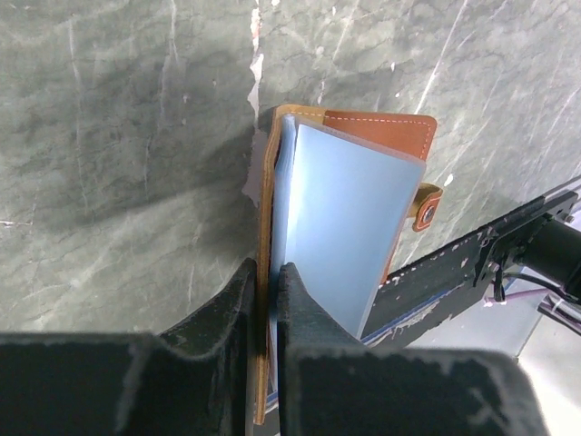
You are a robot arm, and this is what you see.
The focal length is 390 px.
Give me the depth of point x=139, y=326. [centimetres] 19.1 cm
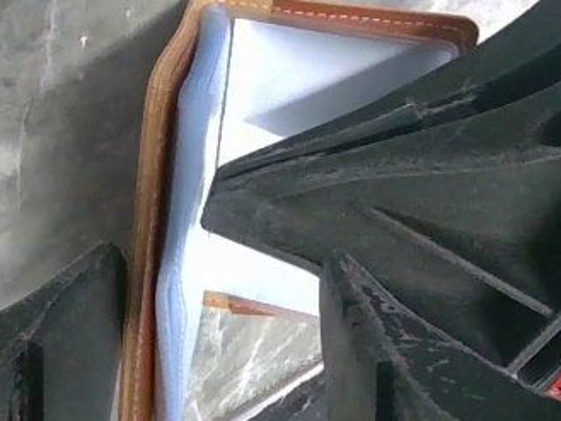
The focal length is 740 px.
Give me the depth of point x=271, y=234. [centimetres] 17.0 cm
